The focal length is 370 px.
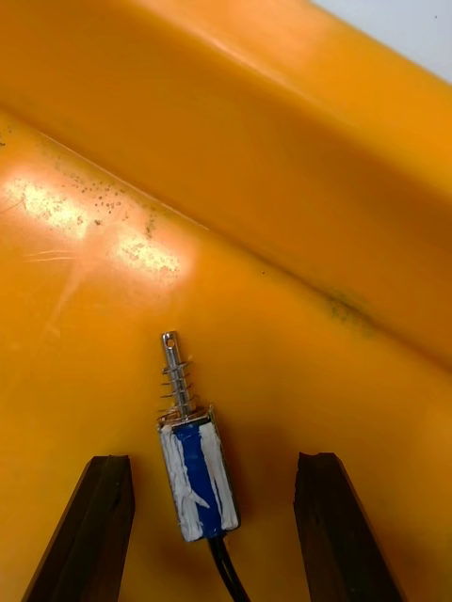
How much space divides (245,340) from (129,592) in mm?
77

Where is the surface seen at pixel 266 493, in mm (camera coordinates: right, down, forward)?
(15, 60, 109)

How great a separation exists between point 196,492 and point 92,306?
0.059 m

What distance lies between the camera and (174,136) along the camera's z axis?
0.076m

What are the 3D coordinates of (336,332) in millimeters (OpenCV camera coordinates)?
(37, 13, 116)

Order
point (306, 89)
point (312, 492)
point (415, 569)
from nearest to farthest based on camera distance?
point (306, 89) < point (312, 492) < point (415, 569)

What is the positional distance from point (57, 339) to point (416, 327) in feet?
0.338

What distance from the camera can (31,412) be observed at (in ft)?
0.348

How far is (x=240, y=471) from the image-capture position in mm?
109

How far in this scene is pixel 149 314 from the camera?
11.2 cm

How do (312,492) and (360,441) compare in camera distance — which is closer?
(312,492)

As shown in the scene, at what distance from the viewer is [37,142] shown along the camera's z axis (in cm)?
11.5

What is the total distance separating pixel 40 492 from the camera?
104 millimetres

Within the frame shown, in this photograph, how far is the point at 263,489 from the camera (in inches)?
4.28

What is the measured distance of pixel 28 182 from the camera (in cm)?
11.4

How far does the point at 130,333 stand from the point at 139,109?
0.062m

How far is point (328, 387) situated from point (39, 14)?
113mm

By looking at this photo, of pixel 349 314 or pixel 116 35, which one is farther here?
pixel 349 314

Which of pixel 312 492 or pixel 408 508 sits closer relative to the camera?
pixel 312 492

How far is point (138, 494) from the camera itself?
0.347ft

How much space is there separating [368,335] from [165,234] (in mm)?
71

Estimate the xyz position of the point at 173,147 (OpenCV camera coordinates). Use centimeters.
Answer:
(-0.9, -3.2, 8.0)

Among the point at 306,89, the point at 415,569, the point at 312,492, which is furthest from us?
the point at 415,569
